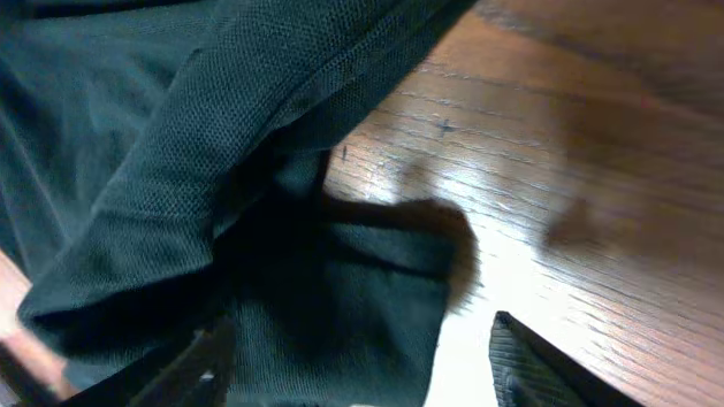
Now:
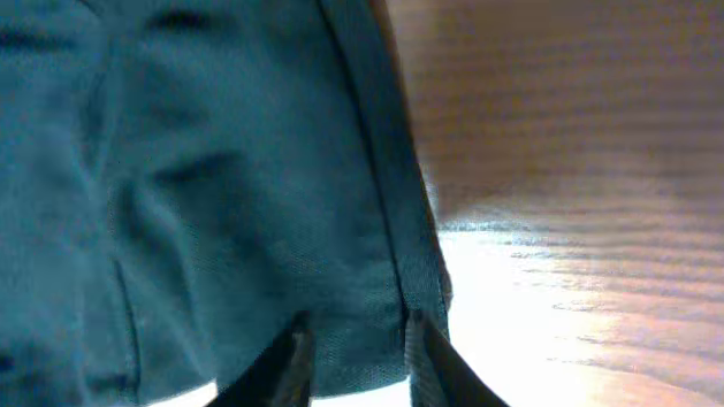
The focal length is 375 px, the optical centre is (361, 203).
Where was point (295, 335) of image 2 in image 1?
on the gripper
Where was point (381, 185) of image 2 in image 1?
out of view
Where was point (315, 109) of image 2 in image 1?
out of view
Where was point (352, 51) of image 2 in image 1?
out of view
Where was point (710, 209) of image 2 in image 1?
out of view
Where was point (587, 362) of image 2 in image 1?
out of view
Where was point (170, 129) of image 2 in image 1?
out of view
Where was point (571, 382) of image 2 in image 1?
out of view
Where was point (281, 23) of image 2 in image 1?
out of view
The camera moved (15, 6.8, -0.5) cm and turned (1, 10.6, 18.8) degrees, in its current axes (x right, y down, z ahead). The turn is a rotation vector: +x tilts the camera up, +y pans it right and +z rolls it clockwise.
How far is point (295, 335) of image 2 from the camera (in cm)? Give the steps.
In image 1: it moves with the camera, so can't triangulate
Estimated depth ≈ 7.7 cm
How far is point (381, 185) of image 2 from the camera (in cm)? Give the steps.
In image 1: out of view, so can't triangulate
Estimated depth ≈ 11.4 cm
